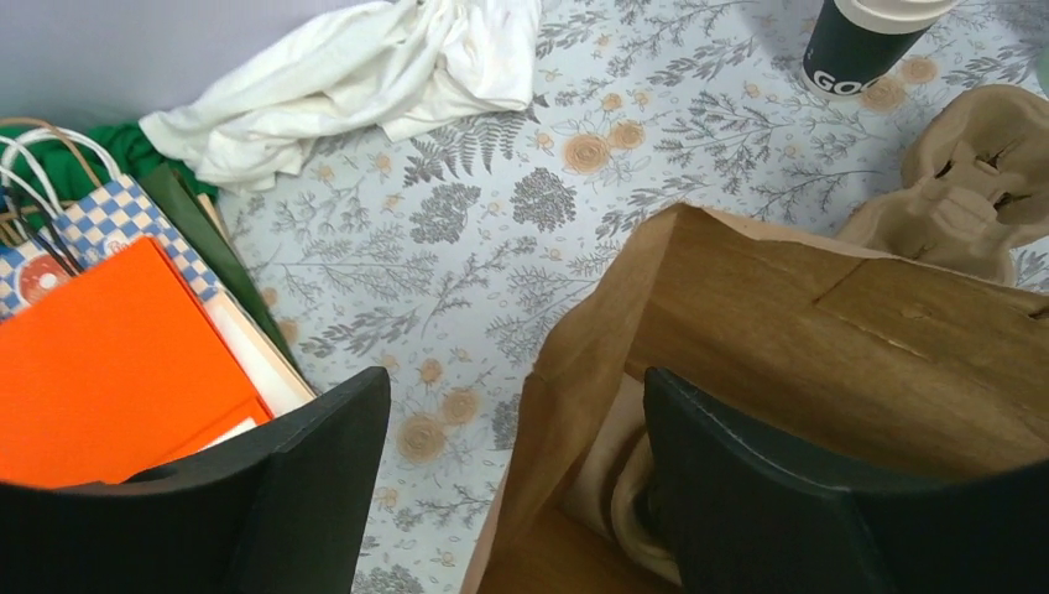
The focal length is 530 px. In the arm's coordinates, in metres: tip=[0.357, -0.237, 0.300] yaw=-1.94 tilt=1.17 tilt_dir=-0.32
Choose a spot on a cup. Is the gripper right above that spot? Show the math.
Cup: at (869, 30)
Going straight down, the gripper lands at: (563, 429)
Offset right in the picture ≈ 0.232 m
Offset up in the picture ≈ 0.274 m
Picture right, in the arm's axes = (cos(yaw), sin(yaw)) = (cos(-1.94), sin(-1.94)) = (-0.361, -0.933)
Picture up, in the arm's axes = (-sin(yaw), cos(yaw)) = (0.933, -0.361)
Move = offset right · picture right + offset up · picture up = 0.232 · (-0.361, -0.933) + 0.274 · (0.933, -0.361) = (0.172, -0.315) m
New position = tip + move = (0.357, -0.237) + (0.172, -0.315) = (0.529, -0.552) m
Length of the move = √(0.172² + (-0.315)²) = 0.359 m
Lined up (within 0.02 m)? 0.359 ≥ 0.02, so no
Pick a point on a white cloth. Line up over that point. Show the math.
White cloth: at (410, 64)
Going straight down, the gripper lands at: (563, 429)
Offset right in the picture ≈ -0.128 m
Offset up in the picture ≈ 0.315 m
Picture right, in the arm's axes = (cos(yaw), sin(yaw)) = (cos(-1.94), sin(-1.94)) = (-0.361, -0.933)
Picture up, in the arm's axes = (-sin(yaw), cos(yaw)) = (0.933, -0.361)
Move = offset right · picture right + offset up · picture up = -0.128 · (-0.361, -0.933) + 0.315 · (0.933, -0.361) = (0.340, 0.006) m
New position = tip + move = (0.357, -0.237) + (0.340, 0.006) = (0.697, -0.231) m
Length of the move = √(0.340² + 0.006²) = 0.340 m
Lined up already (within 0.02 m)? 0.340 ≥ 0.02, so no
